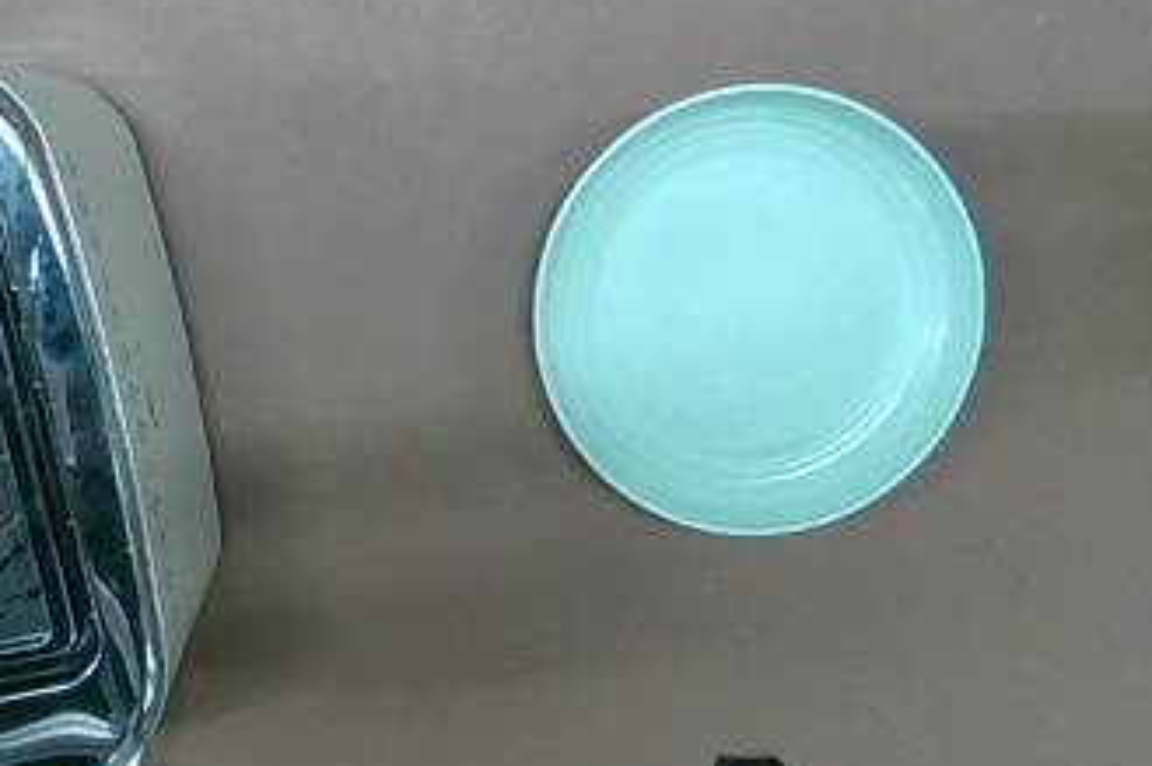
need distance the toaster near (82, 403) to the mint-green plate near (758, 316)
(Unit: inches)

Roughly 12.5 in in a straight line.

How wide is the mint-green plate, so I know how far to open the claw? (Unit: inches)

Best guess: 7.8 in.

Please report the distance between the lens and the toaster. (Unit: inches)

16.8 in, roughly.

